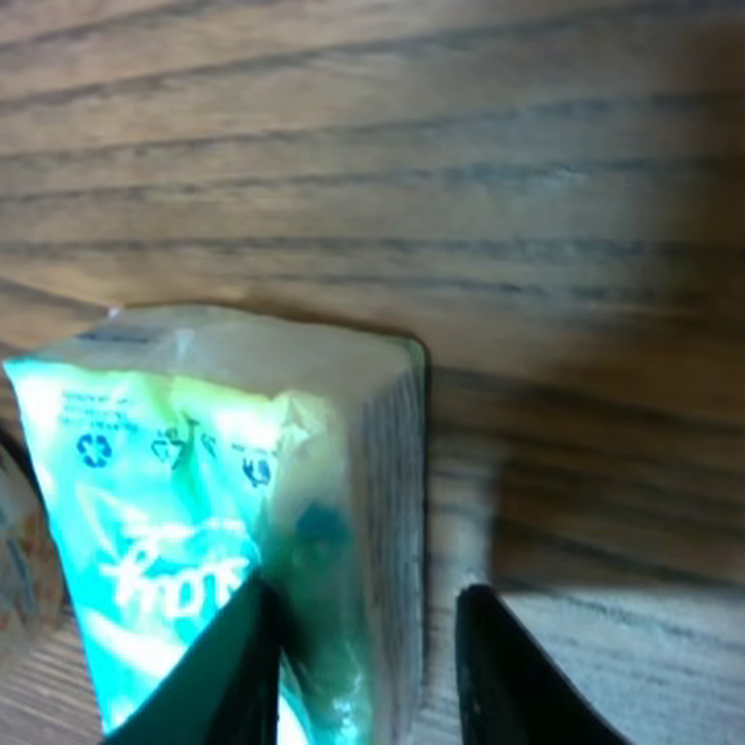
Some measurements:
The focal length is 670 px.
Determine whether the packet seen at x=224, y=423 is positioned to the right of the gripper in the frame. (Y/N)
N
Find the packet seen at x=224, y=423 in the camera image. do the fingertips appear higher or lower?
lower
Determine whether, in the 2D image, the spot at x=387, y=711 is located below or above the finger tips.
below
